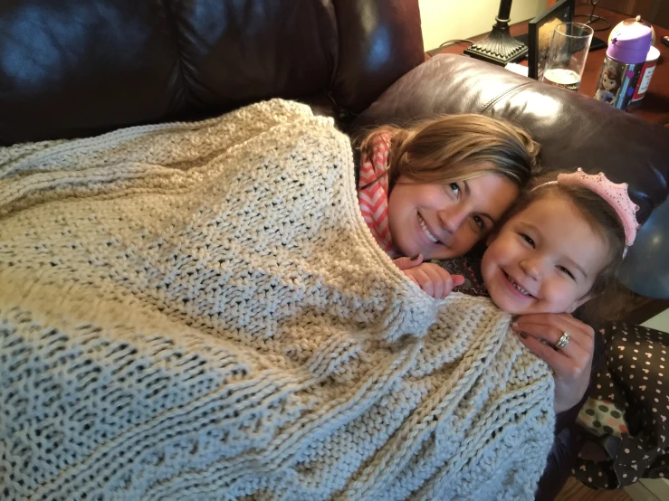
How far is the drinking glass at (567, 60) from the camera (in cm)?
158.2
